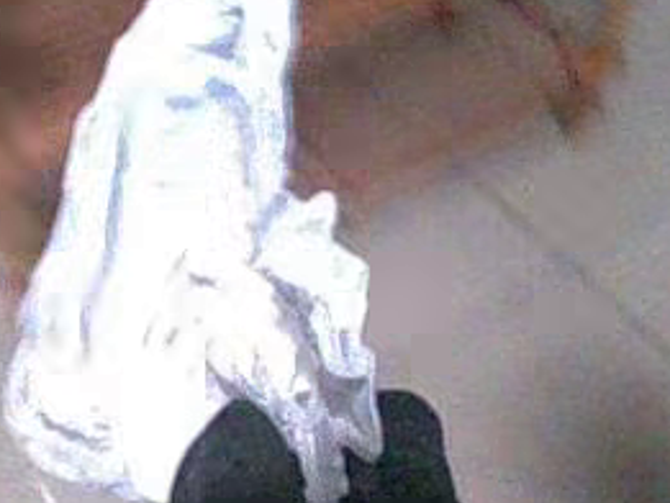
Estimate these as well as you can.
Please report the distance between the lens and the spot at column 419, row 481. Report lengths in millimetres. It's about 78 mm away.
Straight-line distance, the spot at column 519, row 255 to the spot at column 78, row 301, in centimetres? Best guess: 80 cm.
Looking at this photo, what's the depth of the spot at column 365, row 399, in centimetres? It's 9 cm away.
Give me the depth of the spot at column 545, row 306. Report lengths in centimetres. Roughly 86 cm from the viewpoint.
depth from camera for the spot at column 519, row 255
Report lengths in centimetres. It's about 89 cm away.
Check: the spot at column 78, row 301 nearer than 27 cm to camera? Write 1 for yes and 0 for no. 1
